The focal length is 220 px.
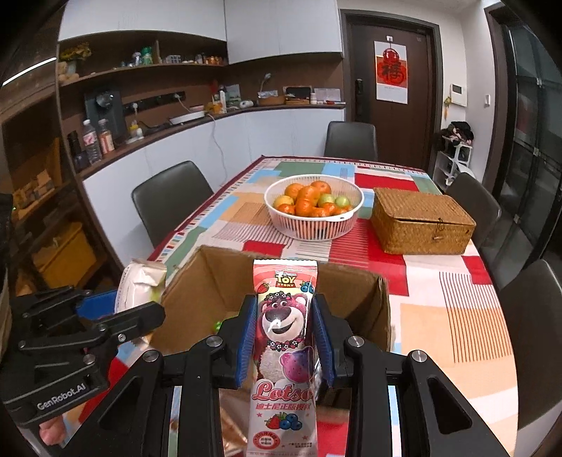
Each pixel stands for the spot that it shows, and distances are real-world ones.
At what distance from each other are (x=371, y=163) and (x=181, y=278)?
3.302 ft

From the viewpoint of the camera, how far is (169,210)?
80.9cm

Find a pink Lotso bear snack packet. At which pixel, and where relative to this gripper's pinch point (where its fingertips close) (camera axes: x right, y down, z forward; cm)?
[283, 337], offset (-0.1, 1.2, -2.7)

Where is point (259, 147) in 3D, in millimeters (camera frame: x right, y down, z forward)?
(-235, -907, 1932)

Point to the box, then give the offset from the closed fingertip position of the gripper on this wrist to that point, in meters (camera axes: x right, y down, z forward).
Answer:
(351,292), offset (0.078, 0.023, 0.112)

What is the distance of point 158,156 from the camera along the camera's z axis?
98.2 cm

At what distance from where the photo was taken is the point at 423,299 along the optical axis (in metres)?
0.344

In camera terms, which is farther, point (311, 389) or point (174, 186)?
point (174, 186)

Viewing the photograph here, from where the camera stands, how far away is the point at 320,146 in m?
1.772

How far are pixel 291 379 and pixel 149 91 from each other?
1.860 meters

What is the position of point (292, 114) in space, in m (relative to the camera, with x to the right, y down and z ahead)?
(0.068, -1.116, 1.655)

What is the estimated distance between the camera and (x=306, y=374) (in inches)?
3.76

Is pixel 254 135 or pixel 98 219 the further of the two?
pixel 254 135

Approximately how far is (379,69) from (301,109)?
3.249 ft

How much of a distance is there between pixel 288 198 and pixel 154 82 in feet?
5.182

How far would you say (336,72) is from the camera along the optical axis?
1507 mm

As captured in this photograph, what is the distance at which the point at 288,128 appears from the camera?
175.1cm

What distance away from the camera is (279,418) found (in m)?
0.077

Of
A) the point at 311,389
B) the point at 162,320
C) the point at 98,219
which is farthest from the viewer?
the point at 98,219
